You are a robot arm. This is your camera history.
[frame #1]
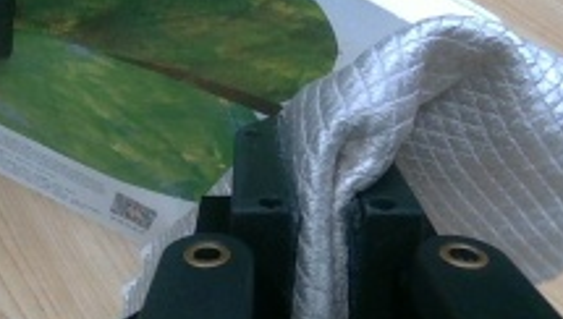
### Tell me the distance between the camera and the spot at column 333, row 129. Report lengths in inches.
3.3

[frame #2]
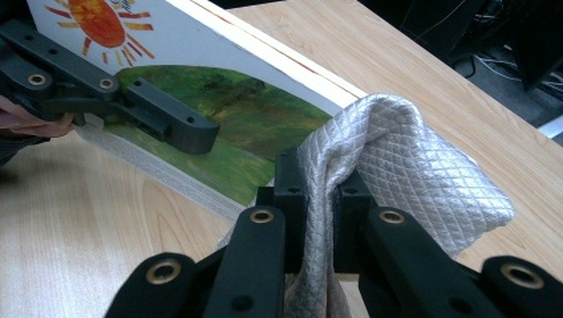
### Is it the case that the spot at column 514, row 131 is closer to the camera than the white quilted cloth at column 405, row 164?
No.

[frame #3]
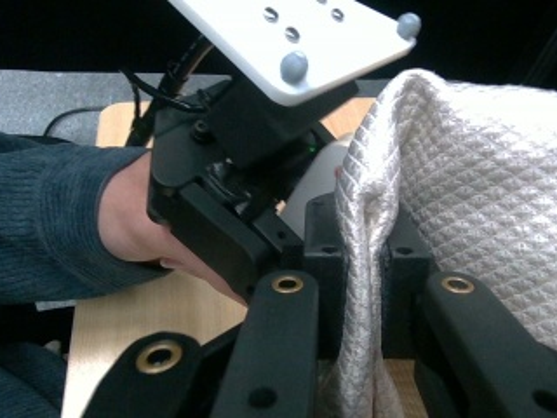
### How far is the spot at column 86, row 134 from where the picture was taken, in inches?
49.6

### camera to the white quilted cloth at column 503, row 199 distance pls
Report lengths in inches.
3.2

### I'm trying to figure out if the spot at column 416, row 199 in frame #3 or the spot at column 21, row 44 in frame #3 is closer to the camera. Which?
spot at column 416, row 199 in frame #3

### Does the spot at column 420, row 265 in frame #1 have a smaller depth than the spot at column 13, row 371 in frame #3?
Yes.

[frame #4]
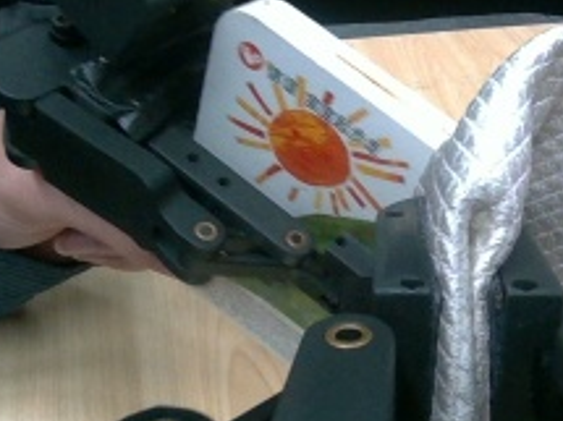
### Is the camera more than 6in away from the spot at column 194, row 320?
Yes.

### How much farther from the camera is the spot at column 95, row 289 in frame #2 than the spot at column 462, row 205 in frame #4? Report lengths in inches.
5.1

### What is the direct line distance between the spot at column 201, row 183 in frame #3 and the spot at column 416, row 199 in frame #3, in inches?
2.5

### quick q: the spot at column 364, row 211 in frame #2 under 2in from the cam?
No.

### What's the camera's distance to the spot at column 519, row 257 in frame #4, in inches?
3.2

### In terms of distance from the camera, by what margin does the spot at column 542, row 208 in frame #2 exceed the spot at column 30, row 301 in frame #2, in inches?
4.2

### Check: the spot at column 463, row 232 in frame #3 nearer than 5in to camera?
Yes.

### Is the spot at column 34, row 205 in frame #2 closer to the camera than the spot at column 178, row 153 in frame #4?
No.

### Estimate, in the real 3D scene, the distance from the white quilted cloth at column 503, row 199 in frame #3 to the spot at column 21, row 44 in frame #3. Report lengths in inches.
54.0

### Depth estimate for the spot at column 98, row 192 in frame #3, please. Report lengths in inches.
6.8

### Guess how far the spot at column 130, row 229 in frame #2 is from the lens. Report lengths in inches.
9.4

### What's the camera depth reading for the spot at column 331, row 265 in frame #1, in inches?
3.2

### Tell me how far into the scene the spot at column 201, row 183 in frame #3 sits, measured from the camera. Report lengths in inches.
4.5

